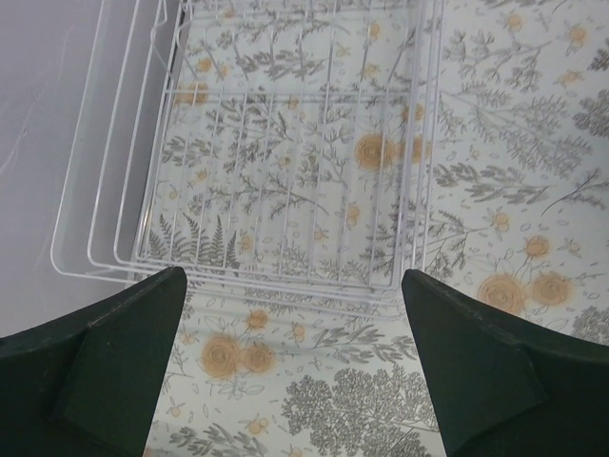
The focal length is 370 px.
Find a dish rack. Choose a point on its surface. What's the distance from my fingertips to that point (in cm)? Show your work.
Where the fingertips would meet: pixel (293, 277), depth: about 14.9 cm
Dish rack: pixel (254, 156), depth: about 41.5 cm
Ahead = object depth - fingertip depth = 41.5 - 14.9 = 26.6 cm
Right of the fingertips: about -4.6 cm
Down from the fingertips: about -10.1 cm
Total distance = sqrt(ahead^2 + right^2 + down^2) = sqrt(26.6^2 + (-4.6)^2 + (-10.1)^2) = 28.8 cm
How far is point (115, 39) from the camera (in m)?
0.404
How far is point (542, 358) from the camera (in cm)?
6.7
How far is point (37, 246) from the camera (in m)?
0.350
